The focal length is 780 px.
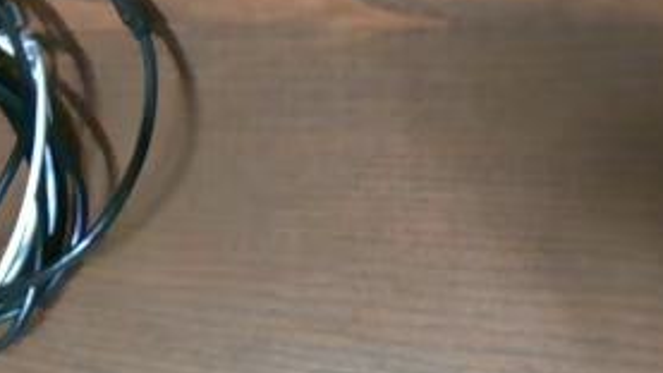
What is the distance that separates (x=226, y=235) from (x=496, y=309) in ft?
0.323

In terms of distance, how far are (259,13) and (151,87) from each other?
0.048 meters

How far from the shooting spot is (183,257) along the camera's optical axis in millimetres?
281

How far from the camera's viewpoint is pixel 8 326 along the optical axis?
295 millimetres

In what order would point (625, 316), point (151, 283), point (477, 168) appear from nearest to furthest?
point (625, 316) < point (477, 168) < point (151, 283)

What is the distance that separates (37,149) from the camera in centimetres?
28.2

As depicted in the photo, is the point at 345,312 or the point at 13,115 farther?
the point at 13,115

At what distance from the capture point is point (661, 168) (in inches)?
9.55

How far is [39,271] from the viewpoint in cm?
28.0

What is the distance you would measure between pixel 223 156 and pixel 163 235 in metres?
0.036

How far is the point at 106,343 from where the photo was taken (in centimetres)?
28.2

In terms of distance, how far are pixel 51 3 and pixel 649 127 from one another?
0.759ft

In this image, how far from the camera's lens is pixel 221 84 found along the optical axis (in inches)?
11.51

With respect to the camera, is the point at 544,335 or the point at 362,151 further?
the point at 362,151

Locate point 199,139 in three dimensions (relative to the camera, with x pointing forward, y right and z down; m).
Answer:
(0.290, -0.048, -0.016)

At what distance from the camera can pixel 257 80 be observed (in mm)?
289

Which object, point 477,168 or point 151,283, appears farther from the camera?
point 151,283

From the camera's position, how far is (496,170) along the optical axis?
257mm

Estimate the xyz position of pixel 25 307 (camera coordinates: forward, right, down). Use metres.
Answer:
(0.285, -0.113, 0.045)

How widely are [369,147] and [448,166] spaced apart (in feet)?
0.093

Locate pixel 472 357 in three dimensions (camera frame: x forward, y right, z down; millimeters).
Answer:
(244, 46, 55)

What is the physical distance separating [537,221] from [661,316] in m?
0.048

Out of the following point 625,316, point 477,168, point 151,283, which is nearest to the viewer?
point 625,316
